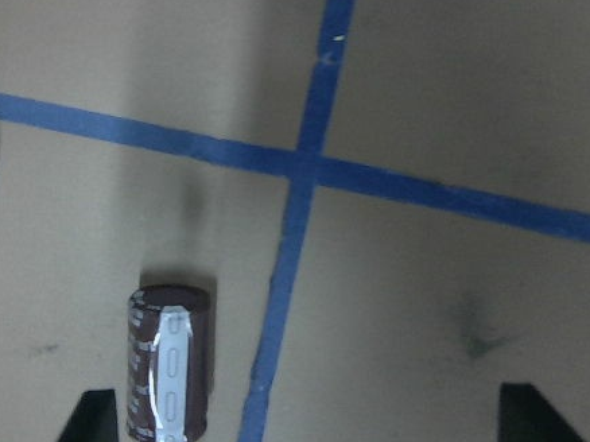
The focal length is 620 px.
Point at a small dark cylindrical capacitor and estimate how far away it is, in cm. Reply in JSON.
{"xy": [167, 316], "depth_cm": 21.4}
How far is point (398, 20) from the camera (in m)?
0.222
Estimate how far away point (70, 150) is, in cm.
23.3
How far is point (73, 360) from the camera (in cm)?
24.8
